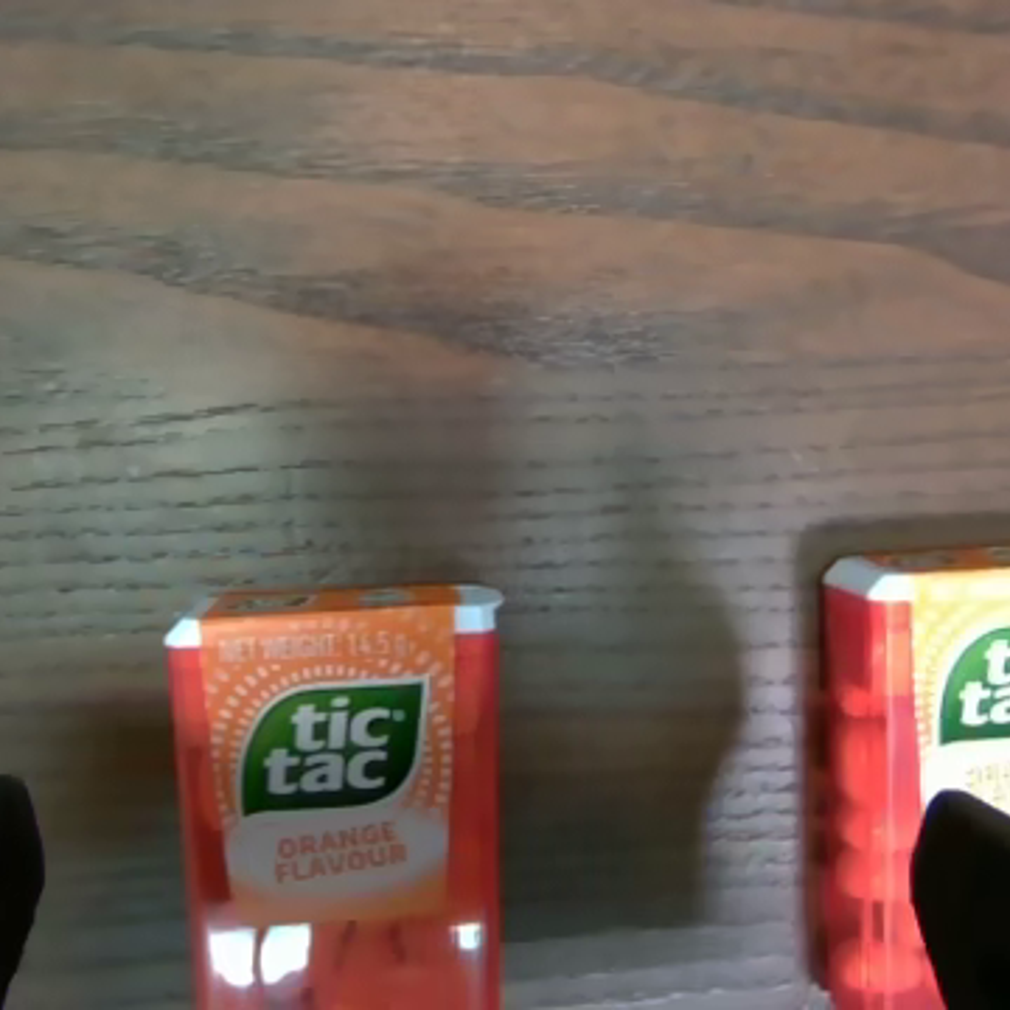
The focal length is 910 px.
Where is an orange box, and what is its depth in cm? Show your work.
Position in the image: (329, 677)
Edge pixels: (180, 798), (495, 798)
Apparent size = 495 - 180 = 315 px
Actual size ≈ 3.7 cm
Depth = focal length × actual size / apparent size = 910 × 3.7 / 315 = 10.7 cm
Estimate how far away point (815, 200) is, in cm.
12.0
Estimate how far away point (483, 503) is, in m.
0.120
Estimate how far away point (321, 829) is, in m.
0.107
